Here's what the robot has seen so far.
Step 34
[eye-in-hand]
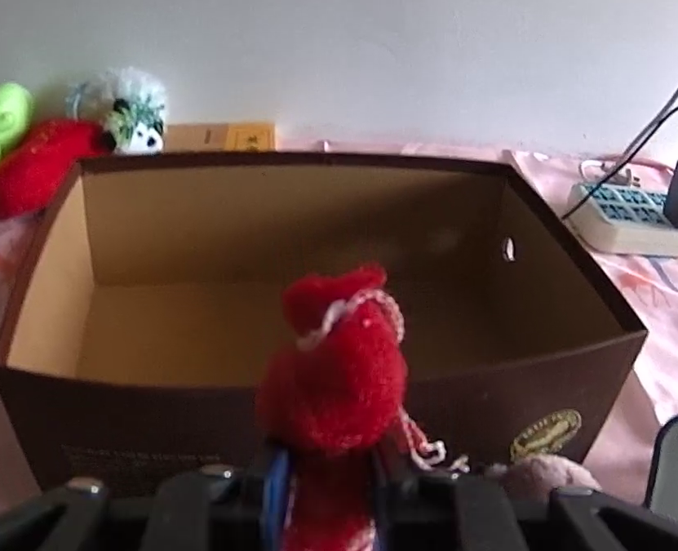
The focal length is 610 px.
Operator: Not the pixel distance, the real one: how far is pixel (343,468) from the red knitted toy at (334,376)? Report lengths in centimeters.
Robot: 1.9
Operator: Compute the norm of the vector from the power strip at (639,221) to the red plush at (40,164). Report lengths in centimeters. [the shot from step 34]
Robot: 58.6
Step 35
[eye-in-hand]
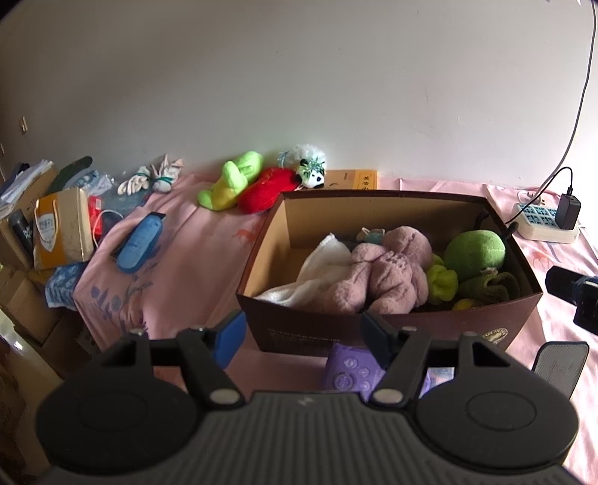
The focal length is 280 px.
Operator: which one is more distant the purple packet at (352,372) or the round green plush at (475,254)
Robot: round green plush
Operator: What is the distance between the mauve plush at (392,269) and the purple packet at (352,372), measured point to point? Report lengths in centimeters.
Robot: 11.6
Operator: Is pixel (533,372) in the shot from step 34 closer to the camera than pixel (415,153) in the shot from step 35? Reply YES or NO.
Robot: YES.
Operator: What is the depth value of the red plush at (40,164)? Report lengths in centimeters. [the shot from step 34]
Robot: 51.6
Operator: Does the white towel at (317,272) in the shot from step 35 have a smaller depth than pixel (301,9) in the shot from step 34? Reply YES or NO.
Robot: YES.
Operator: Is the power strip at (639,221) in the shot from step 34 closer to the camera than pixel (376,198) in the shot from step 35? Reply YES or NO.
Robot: NO.
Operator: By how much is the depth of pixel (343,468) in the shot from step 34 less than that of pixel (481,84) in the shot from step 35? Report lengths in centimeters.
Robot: 33.0
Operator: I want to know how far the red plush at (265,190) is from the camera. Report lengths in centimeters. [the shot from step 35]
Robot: 56.7
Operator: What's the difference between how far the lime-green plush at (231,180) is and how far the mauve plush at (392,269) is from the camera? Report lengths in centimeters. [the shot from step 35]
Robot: 27.2
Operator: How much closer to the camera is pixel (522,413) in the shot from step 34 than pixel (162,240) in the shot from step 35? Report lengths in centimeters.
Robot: 25.1
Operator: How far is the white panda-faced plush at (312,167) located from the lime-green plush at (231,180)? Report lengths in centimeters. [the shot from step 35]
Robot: 18.0
